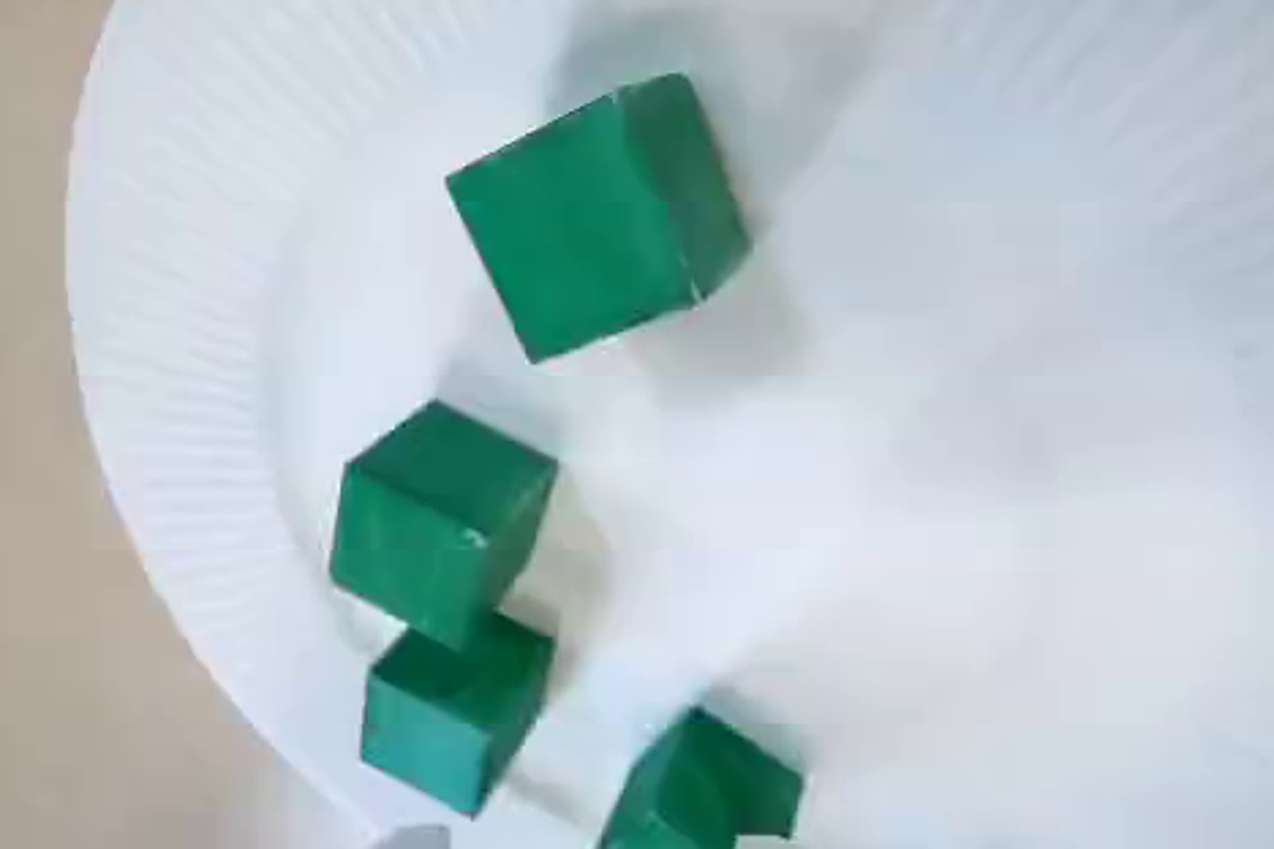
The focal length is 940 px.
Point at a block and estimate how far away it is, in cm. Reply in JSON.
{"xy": [608, 224], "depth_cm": 9.1}
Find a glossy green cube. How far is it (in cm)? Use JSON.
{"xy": [445, 502], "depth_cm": 11.7}
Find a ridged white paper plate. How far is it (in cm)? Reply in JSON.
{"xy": [1030, 496], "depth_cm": 10.9}
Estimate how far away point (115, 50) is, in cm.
12.3
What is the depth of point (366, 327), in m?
0.132
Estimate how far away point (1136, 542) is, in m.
0.106
